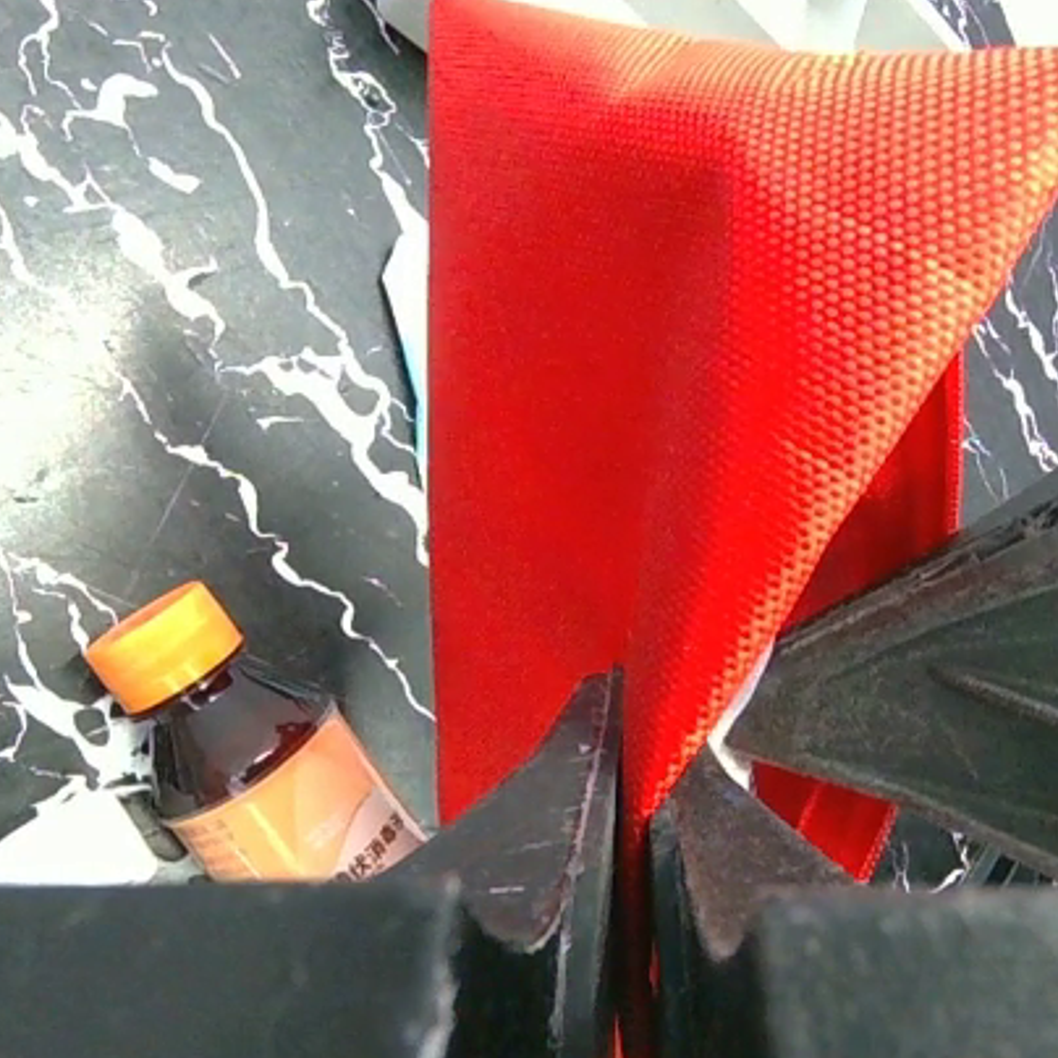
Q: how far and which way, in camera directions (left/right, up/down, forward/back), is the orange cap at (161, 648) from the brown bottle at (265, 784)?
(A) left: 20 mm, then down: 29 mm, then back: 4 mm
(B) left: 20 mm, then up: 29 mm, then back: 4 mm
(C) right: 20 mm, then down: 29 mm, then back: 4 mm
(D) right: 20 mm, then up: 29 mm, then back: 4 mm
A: B
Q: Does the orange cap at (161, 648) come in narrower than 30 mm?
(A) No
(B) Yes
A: B
